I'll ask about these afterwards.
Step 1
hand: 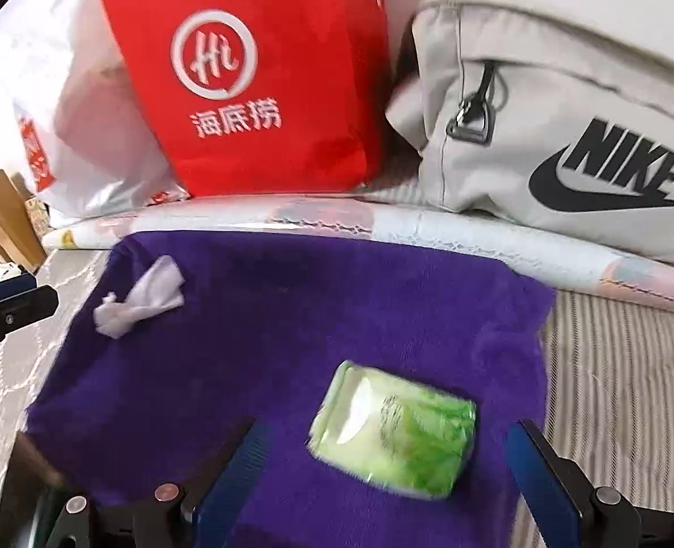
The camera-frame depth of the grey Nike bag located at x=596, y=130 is 16.5 centimeters.
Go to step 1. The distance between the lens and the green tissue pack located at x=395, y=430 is 15.3 centimeters.
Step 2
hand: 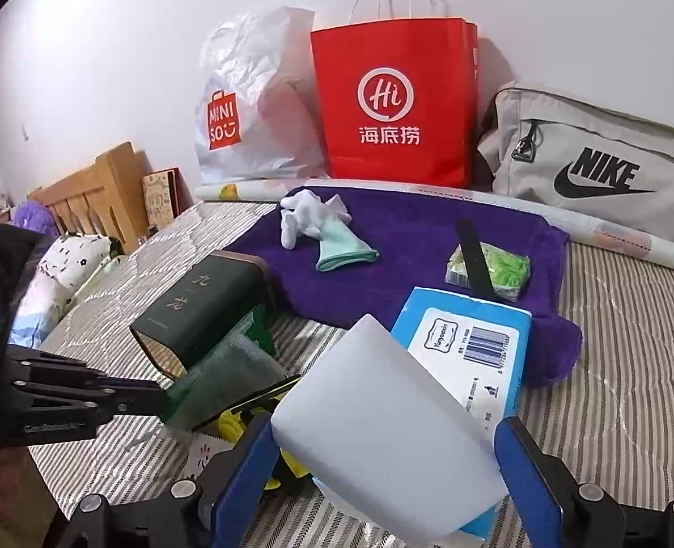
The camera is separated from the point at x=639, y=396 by 18.9 centimeters.
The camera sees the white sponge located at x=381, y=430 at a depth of 10.2 centimeters.
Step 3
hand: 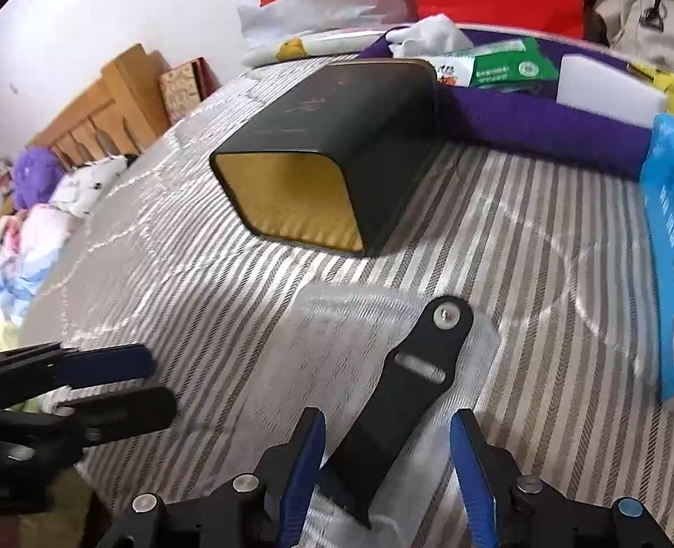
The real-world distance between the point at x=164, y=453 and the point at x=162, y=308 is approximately 8.8 centimeters.
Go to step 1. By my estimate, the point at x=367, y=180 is 31.0 centimeters from the camera.
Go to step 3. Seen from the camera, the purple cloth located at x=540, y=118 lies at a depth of 17.0 centimeters.
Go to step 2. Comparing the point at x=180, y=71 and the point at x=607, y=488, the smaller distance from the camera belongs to the point at x=607, y=488.
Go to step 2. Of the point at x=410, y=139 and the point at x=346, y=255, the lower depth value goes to the point at x=346, y=255.
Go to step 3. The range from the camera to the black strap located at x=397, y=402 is 12.2 centimeters.
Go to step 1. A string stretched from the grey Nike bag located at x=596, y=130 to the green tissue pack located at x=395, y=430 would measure 22.1 centimeters.
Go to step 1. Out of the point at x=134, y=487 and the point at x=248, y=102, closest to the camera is the point at x=134, y=487.
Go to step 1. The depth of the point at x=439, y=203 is 25.5 centimeters.
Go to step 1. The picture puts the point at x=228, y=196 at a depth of 35.9 centimeters.
